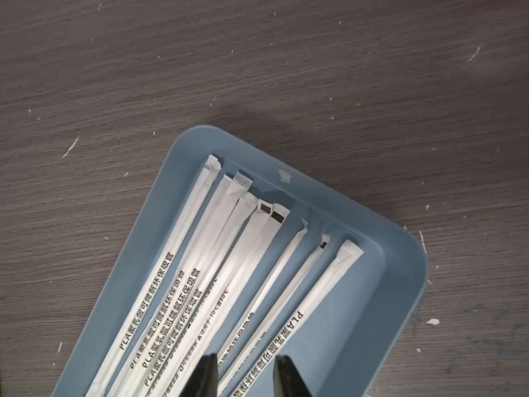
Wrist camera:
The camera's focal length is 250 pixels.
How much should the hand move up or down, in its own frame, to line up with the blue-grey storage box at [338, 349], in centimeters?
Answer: It's 7.9cm down in the gripper's frame.
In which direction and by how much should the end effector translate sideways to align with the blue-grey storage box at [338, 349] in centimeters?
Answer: That's 6.5cm right.
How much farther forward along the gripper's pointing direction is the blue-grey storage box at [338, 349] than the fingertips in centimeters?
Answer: I'd say 7.0cm.
